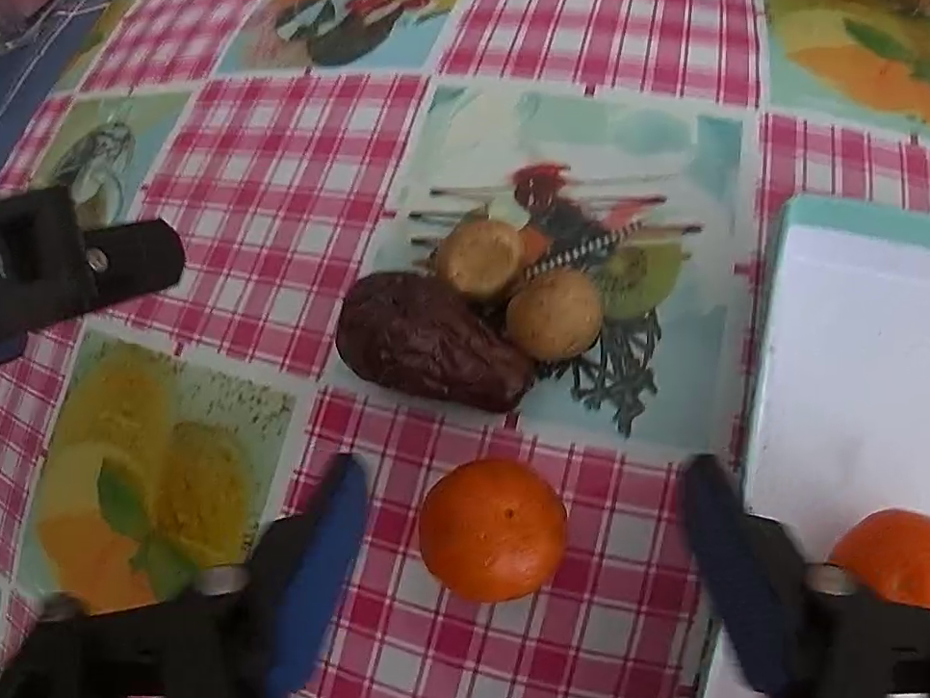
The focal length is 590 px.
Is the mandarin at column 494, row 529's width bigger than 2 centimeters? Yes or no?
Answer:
yes
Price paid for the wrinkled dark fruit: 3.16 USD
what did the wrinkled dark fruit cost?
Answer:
3.16 USD
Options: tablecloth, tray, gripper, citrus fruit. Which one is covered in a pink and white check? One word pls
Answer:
Tablecloth
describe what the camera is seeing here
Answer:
A gripper is held over a patterned tablecloth with an orange citrus fruit between its jaws, a wrinkled dark brown fruit and two small round tan items beyond it, and a white tray with another orange fruit on the right.
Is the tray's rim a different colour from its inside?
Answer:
Yes, the rim is teal and the inside is white.
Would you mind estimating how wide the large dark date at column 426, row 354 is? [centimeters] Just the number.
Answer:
3.1
